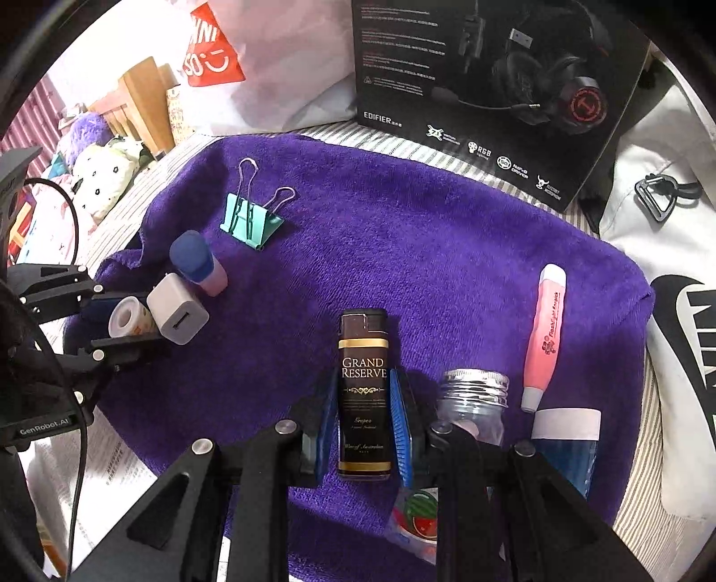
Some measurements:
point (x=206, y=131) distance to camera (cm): 24
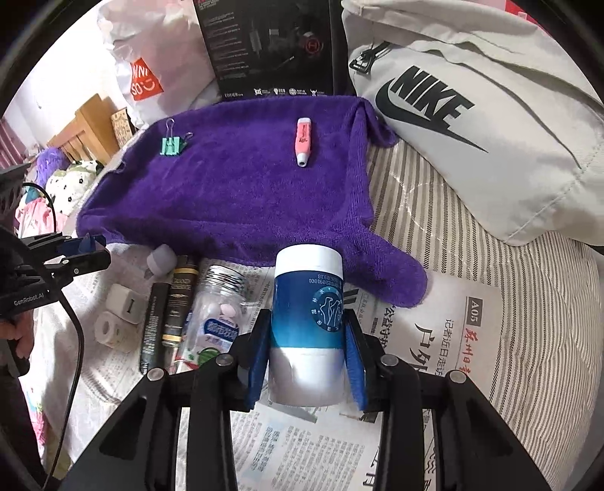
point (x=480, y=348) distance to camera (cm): 12
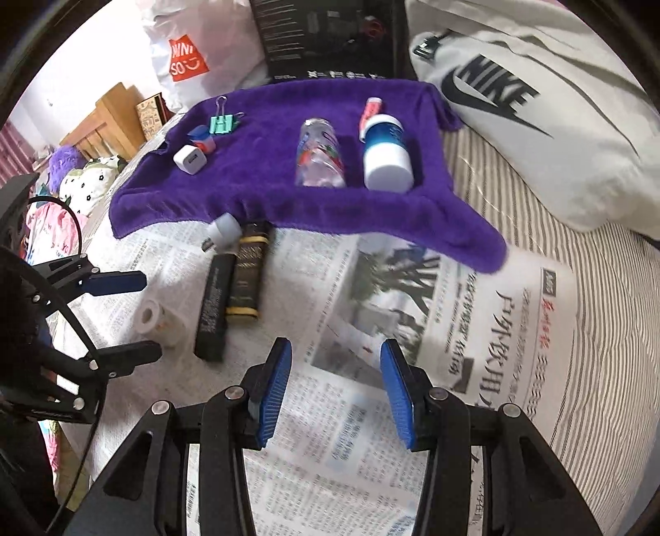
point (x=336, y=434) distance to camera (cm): 13
